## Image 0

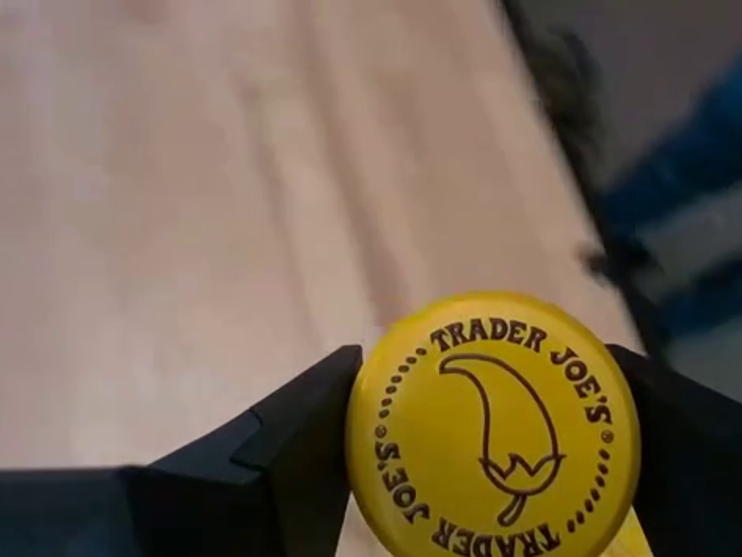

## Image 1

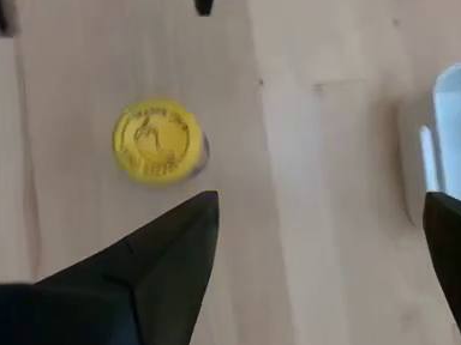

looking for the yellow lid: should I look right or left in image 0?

Right

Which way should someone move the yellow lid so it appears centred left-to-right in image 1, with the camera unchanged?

Right

